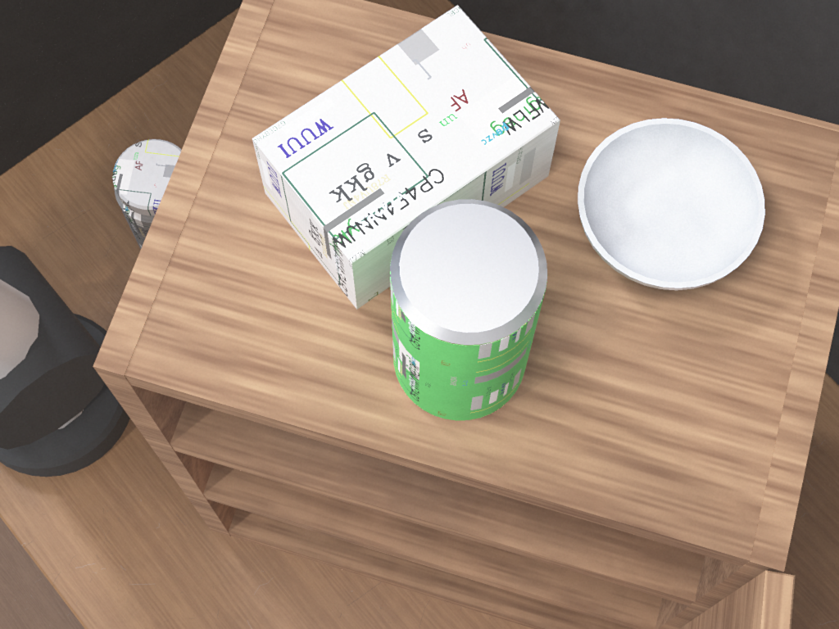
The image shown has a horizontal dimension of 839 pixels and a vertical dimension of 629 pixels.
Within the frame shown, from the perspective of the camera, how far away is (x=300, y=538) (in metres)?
1.04

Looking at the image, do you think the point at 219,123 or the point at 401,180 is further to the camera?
the point at 219,123

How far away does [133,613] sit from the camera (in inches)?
40.64

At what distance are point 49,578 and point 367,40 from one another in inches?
21.27

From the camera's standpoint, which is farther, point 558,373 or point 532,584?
point 532,584

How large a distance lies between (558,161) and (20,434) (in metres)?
0.47

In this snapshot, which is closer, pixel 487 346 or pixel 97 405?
pixel 487 346

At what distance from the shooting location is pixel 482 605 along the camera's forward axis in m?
1.02

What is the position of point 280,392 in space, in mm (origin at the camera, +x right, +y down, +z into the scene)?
(-69, 39, 661)

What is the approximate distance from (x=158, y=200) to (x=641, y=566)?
459 millimetres

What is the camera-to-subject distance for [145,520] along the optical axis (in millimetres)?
1058

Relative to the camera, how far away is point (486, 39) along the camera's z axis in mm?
660

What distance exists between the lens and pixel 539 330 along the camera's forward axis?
67.3 centimetres

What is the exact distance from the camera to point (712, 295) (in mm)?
680

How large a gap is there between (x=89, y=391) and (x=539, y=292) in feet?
1.73

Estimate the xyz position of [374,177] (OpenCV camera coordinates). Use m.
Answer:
(-0.021, -0.065, 0.634)

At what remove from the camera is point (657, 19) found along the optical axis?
1.16 m
